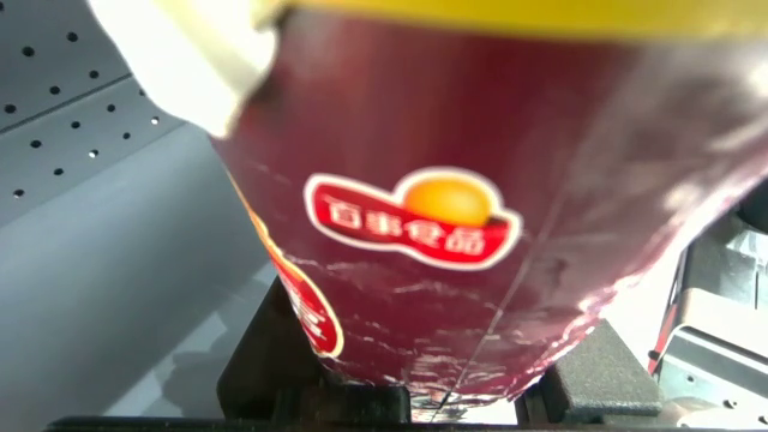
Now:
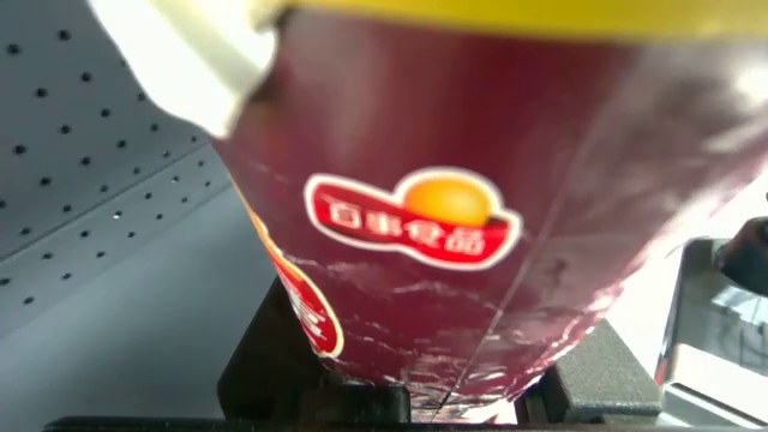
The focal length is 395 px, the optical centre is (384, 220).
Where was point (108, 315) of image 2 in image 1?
[67, 234]
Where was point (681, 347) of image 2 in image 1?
[692, 291]
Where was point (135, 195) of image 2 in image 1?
[94, 104]
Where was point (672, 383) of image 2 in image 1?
[681, 327]
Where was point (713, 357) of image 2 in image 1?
[726, 299]
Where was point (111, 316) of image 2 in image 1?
[69, 236]
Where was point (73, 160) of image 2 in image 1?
[11, 47]
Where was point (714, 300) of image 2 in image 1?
[728, 245]
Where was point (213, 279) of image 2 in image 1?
[185, 200]
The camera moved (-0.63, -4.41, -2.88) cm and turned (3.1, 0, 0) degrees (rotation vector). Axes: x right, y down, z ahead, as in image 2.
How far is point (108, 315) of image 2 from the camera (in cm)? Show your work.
In image 1: (67, 234)
Lens distortion: small
Without the rotation = (67, 234) rotated by (-3.1, 0, 0) degrees = (66, 255)
Shift in y = 255 - 315 = -60 px
Pixels from centre = 255 - 220 = 35 px
Depth = (focal length · move down - pixels from centre · move ahead) / shift = (395 · (-4.41) - 35 · (-2.88)) / (-60) = (-1741.95 - (-100.8)) / (-60) = -1641.15 / (-60) = 27.4 cm
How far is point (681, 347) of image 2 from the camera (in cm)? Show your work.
In image 1: (692, 291)
Lens distortion: small
Without the rotation = (692, 291) rotated by (-3.1, 0, 0) degrees = (695, 313)
Shift in y = 313 - 347 = -34 px
Pixels from centre = 313 - 220 = 93 px
Depth = (focal length · move down - pixels from centre · move ahead) / shift = (395 · (-4.41) - 93 · (-2.88)) / (-34) = (-1741.95 - (-267.84)) / (-34) = -1474.11 / (-34) = 43.4 cm
